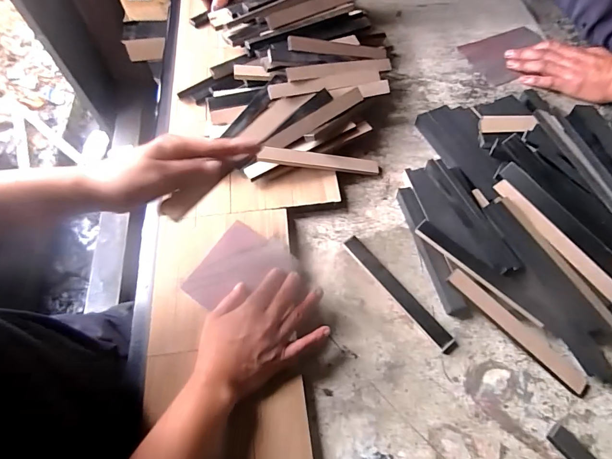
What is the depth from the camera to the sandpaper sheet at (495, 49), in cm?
65.5
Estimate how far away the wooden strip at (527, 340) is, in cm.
42.0
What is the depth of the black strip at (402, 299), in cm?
45.8
